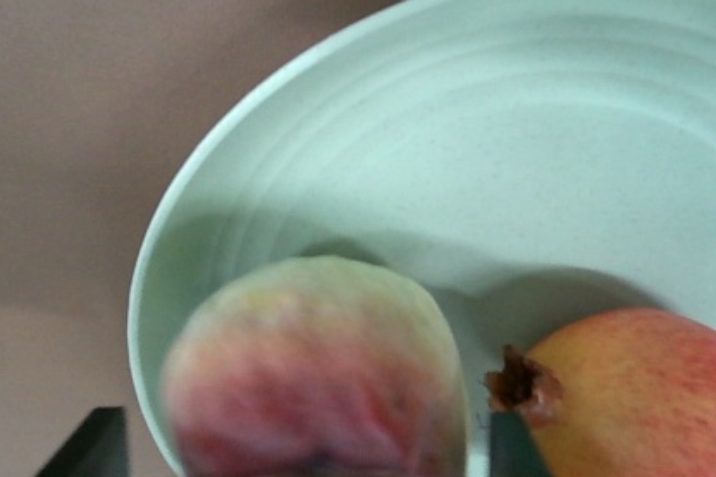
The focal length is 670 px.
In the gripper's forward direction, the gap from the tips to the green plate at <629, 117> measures 13 mm.
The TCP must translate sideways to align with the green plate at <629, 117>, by 80 mm right.
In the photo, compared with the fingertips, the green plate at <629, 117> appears higher.
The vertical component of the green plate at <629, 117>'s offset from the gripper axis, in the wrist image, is 77 mm up.
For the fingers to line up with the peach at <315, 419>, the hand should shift 2 mm right.
